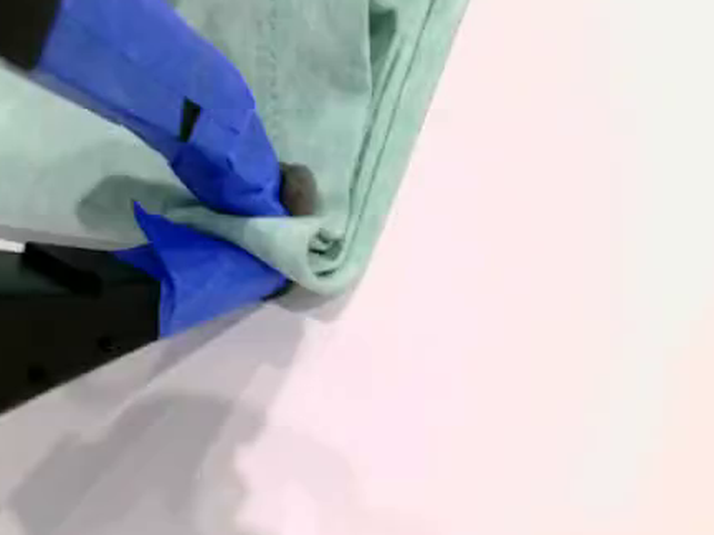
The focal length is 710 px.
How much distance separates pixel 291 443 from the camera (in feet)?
0.455

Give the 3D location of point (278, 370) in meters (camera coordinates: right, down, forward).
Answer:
(-0.016, 0.023, 0.145)

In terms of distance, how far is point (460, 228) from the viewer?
13.9 cm

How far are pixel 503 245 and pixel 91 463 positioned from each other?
10.0cm

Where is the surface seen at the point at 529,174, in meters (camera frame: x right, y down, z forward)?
(0.033, -0.020, 0.137)

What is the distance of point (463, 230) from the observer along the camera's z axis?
0.454 feet

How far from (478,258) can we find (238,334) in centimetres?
5.3

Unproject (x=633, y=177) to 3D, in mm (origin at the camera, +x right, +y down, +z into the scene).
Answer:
(50, -18, 129)

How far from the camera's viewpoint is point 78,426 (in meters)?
0.157

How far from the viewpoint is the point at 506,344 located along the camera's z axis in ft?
0.423

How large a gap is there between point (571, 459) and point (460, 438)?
0.019m

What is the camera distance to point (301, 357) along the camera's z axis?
14.3cm

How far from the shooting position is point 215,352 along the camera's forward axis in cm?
15.1

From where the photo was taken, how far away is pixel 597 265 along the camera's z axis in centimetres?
12.7

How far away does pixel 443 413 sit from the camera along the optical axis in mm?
130

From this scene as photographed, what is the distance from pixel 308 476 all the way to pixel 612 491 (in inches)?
2.11
